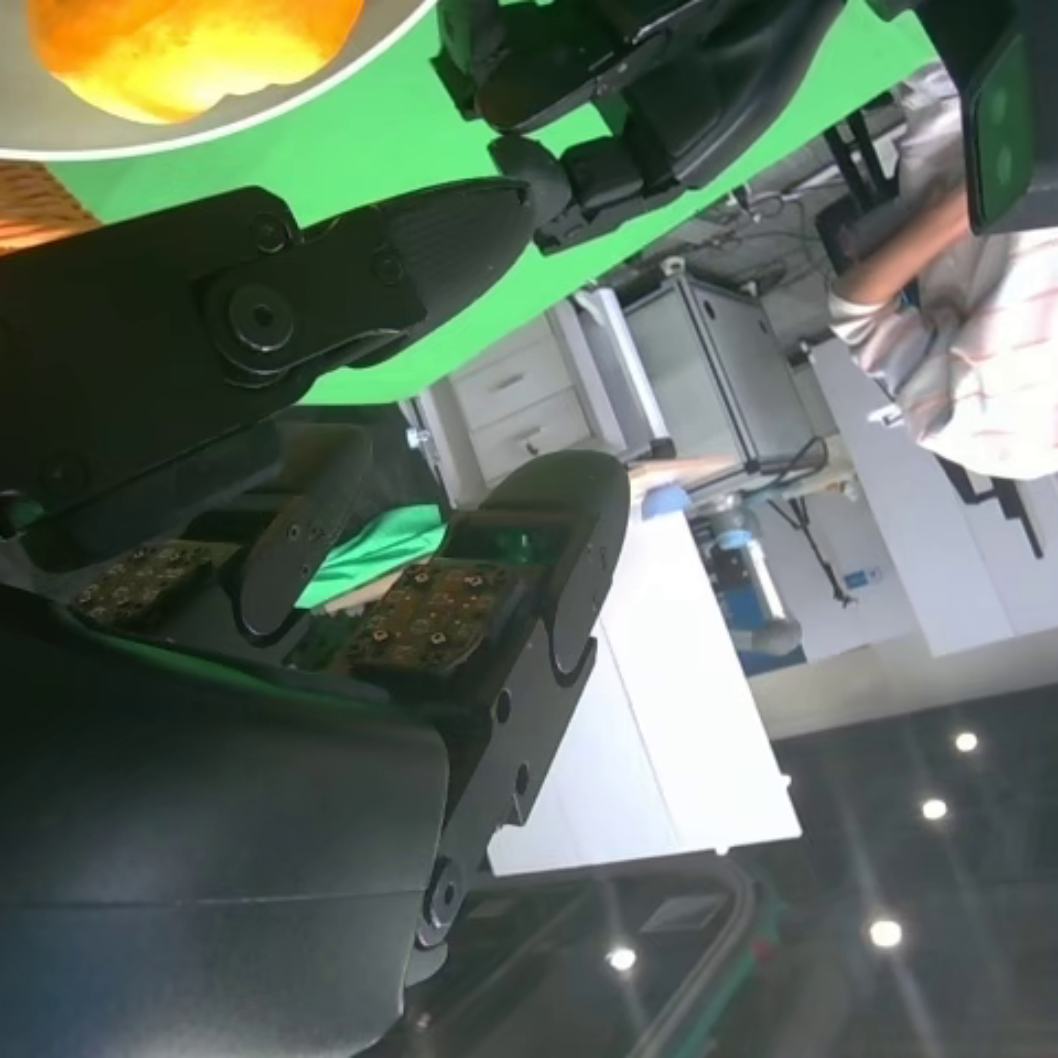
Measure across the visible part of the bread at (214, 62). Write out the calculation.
True span ≈ 7.1 cm
Endpoints: (40, 62), (329, 62)
Span in the image = 329 − 40 = 289 px
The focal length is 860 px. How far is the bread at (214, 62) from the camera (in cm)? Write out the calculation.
Depth = focal length × true span / span in the image = 860 × 7.1 / 289 = 21.1 cm
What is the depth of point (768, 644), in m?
2.636
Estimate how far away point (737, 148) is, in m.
0.314
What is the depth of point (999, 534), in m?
3.280
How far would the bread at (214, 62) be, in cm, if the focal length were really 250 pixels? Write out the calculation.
Depth = focal length × true span / span in the image = 250 × 7.1 / 289 = 6.1 cm
